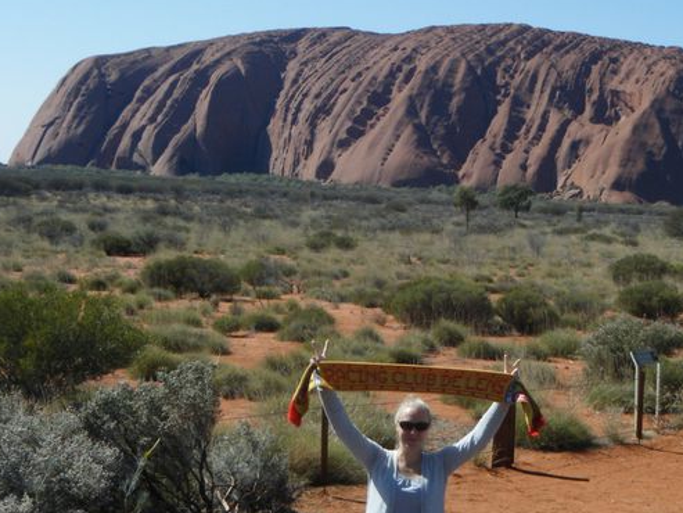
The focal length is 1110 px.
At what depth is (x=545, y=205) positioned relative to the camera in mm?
74461

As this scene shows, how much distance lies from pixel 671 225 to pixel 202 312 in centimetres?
3561

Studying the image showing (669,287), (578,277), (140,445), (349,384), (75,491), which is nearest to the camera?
(349,384)

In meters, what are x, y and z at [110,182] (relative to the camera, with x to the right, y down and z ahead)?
(-15.92, -5.12, 78.65)

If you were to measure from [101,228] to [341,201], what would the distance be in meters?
32.3

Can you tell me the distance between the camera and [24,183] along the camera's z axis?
65.5 metres

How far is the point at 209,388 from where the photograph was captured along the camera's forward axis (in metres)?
8.47

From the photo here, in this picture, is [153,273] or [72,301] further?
[153,273]

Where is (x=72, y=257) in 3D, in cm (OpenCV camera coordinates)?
(-712, 2, 3035)

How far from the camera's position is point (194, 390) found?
8.31m

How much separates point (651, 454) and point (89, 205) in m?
43.9

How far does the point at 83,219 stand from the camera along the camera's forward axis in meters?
43.0

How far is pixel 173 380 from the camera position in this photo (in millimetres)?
8373

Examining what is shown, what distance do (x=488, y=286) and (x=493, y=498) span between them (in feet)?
55.8

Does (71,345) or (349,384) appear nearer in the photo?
(349,384)

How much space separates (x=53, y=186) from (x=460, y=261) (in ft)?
145

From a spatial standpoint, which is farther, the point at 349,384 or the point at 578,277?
the point at 578,277

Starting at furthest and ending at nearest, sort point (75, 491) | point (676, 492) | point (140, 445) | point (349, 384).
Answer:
point (676, 492) > point (140, 445) > point (75, 491) > point (349, 384)

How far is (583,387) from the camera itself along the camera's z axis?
1512 centimetres

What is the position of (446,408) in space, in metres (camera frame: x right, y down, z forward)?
(1.32, 1.90, 13.79)

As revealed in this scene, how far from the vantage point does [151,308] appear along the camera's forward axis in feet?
69.4

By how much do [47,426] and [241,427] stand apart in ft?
6.98

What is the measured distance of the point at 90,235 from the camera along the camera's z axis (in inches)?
1445
